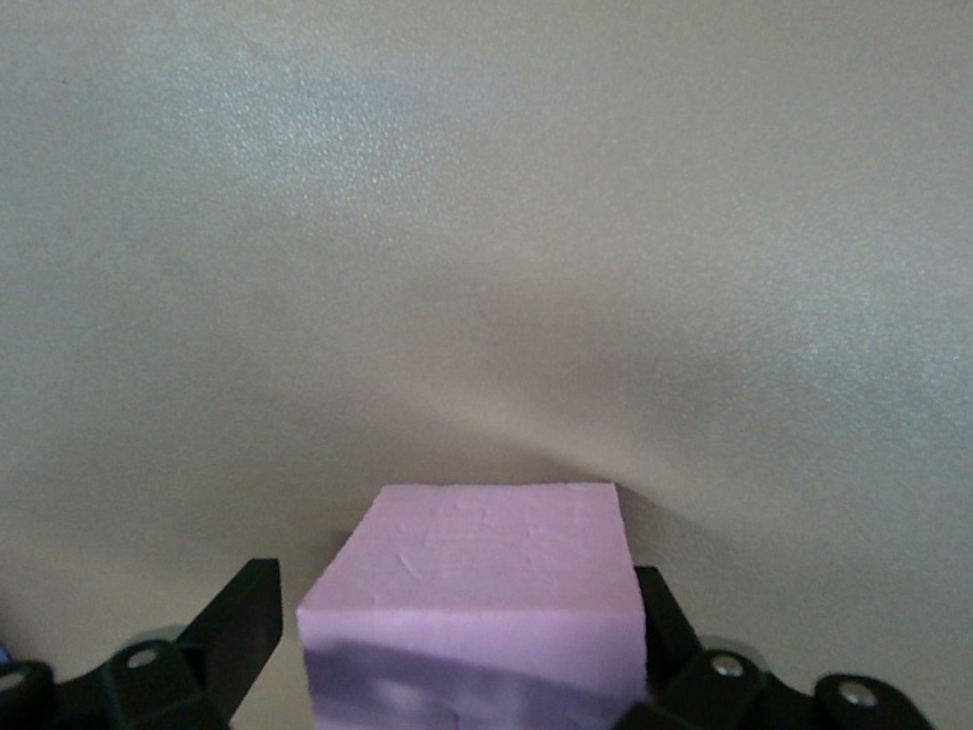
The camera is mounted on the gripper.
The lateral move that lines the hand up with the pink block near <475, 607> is eight millimetres right.
